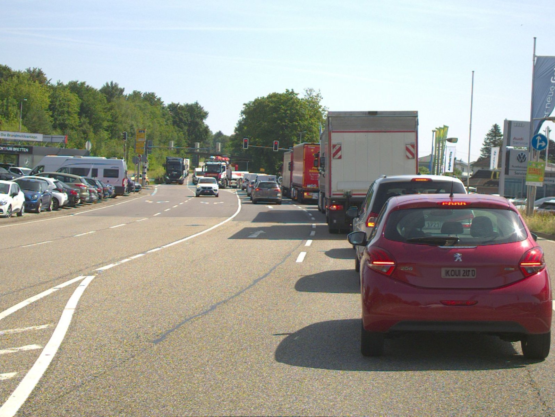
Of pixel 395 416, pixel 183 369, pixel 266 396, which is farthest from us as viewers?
pixel 183 369

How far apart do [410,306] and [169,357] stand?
222cm

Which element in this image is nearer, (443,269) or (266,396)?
(266,396)

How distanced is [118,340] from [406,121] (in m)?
23.5

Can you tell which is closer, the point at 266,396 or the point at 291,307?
the point at 266,396

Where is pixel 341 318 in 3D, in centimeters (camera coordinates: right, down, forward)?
(75, 128, 1394)

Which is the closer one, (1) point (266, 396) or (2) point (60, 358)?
(1) point (266, 396)

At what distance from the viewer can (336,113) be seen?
1359 inches

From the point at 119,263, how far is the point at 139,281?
168 inches

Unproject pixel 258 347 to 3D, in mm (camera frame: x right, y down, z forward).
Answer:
(-183, 1324, 11426)

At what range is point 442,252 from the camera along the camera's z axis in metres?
10.3

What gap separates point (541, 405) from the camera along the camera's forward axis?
28.2 ft

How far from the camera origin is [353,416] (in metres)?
7.99

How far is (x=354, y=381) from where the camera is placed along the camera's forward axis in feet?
31.2

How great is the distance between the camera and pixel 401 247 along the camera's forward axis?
10401mm

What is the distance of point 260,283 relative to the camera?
61.6 ft

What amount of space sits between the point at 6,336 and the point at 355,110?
23.4 meters

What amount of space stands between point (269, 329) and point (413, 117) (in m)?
22.2

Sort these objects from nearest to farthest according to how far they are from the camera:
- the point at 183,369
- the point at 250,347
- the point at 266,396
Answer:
the point at 266,396
the point at 183,369
the point at 250,347

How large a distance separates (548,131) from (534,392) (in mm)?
41325

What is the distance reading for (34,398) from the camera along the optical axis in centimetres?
860

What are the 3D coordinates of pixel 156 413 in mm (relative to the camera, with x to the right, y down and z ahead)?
(-820, 1381, 8061)

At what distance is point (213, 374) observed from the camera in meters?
9.84
